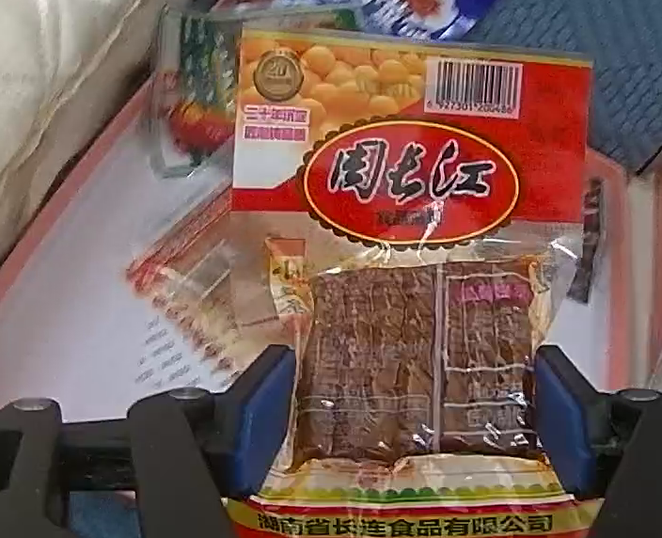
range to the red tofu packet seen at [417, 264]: 165 millimetres
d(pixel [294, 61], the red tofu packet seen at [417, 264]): 57 millimetres
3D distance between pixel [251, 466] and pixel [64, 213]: 255 millimetres
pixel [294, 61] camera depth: 168 millimetres
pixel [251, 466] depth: 106 millimetres
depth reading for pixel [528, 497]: 138 millimetres
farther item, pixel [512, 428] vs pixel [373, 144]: pixel [373, 144]
